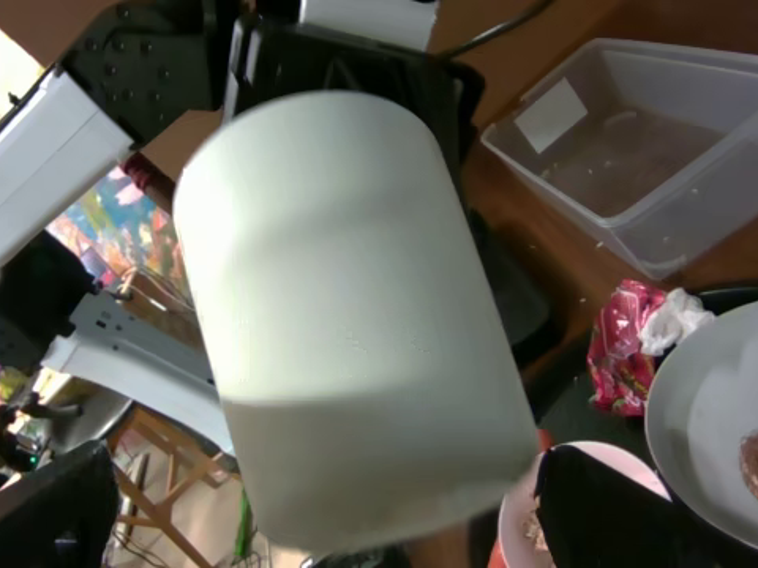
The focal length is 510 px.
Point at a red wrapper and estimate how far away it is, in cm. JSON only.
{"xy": [622, 369], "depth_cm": 43.0}
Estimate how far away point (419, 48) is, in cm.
19.3
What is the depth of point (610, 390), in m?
0.42
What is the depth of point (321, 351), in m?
0.10
